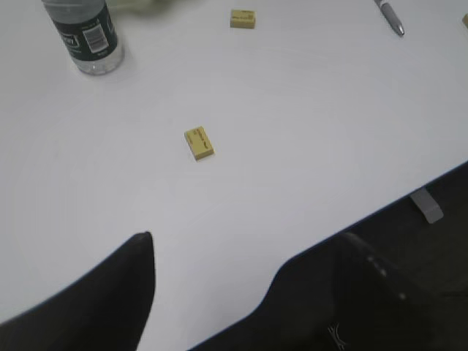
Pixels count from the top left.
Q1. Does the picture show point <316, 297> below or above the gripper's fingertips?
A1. below

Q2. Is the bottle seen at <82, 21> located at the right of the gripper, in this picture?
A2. no

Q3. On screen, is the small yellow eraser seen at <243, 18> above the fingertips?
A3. yes

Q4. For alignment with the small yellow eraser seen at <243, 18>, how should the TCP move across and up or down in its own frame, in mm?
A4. right 7 millimetres; up 79 millimetres

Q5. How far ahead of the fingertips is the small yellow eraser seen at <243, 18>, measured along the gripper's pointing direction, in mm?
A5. 404 millimetres

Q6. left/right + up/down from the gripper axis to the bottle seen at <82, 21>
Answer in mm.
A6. left 159 millimetres; up 74 millimetres

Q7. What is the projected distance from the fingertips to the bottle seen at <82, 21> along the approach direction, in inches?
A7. 11.6 inches

